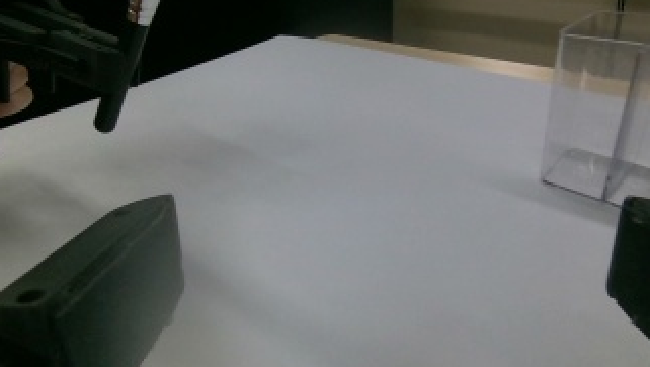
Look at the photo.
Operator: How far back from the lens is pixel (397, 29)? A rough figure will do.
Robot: 1.77 meters.
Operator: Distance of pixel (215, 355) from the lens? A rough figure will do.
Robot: 0.21 meters.
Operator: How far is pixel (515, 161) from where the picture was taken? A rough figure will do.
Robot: 0.31 meters.
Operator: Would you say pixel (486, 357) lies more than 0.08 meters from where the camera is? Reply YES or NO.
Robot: YES.
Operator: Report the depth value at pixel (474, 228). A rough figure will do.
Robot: 0.26 meters.
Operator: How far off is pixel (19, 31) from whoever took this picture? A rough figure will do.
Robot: 0.23 meters.
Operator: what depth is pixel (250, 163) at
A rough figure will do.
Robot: 0.36 meters.
